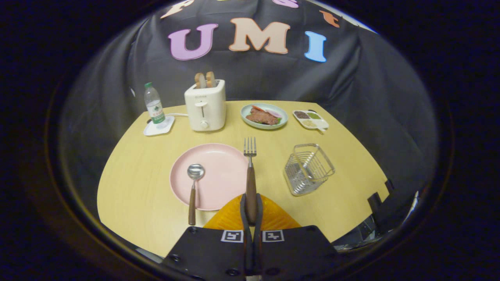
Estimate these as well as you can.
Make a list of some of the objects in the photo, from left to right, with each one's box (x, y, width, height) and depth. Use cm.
1. small white tray: [143, 116, 32, 20]; 43.0 cm
2. clear plastic bottle: [144, 82, 24, 47]; 34.6 cm
3. pink plate: [170, 143, 78, 68]; 30.8 cm
4. white toaster: [184, 80, 42, 51]; 37.8 cm
5. spoon with wooden handle: [188, 164, 17, 62]; 30.0 cm
6. cooked meat: [246, 108, 33, 17]; 50.0 cm
7. white divided sauce dish: [293, 110, 36, 22]; 57.0 cm

